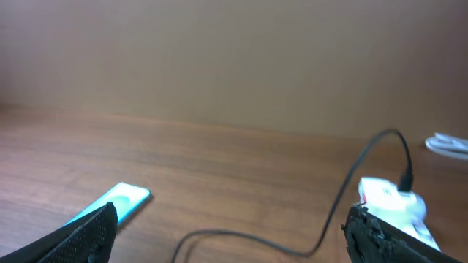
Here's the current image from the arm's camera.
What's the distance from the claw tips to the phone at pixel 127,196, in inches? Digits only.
13.3
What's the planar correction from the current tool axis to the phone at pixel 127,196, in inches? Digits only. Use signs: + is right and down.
-6.6, 7.2
